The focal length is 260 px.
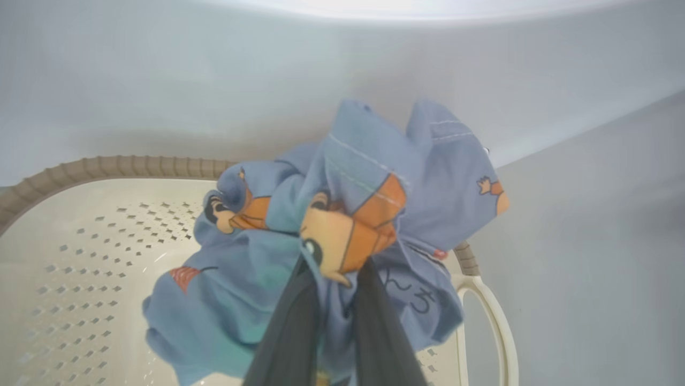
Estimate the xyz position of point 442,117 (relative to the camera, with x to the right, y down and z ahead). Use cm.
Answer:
(3.8, -2.5, 9.6)

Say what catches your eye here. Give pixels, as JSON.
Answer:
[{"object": "clothes", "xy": [374, 177]}]

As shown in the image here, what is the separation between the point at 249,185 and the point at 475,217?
8.8 cm

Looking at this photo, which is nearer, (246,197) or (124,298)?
(246,197)

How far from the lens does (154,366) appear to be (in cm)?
21.6

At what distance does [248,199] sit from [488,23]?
12.2cm

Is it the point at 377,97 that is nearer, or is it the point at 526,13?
the point at 526,13

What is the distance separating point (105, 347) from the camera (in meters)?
0.208

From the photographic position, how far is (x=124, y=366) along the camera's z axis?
20.9cm

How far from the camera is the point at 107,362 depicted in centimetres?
20.5

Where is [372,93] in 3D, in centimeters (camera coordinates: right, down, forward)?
(1.7, -4.9, 14.0)

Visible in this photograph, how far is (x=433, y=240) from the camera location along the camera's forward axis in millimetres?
97

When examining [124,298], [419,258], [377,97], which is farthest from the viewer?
[124,298]

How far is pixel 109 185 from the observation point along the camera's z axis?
0.431 ft

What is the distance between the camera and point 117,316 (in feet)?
0.718

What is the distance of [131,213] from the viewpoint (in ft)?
0.533

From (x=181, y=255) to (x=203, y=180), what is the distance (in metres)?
0.135

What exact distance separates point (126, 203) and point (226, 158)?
6.6 centimetres
